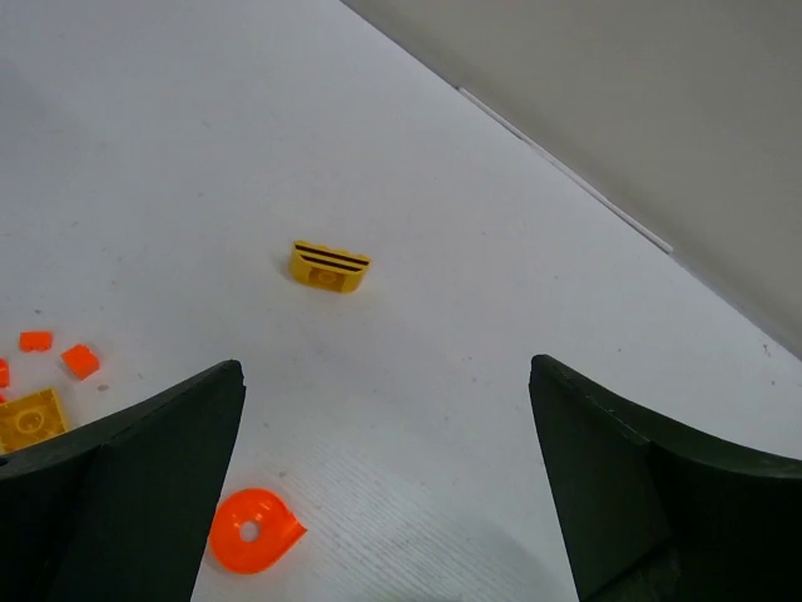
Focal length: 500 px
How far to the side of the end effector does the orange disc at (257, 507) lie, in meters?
Left by 0.084 meters.
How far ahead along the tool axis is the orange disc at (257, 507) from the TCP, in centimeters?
Roughly 1.8 centimeters.
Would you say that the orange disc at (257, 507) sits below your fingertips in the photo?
Yes.
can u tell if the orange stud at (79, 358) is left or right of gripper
Left.
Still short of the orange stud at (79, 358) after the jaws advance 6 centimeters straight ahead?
Yes.
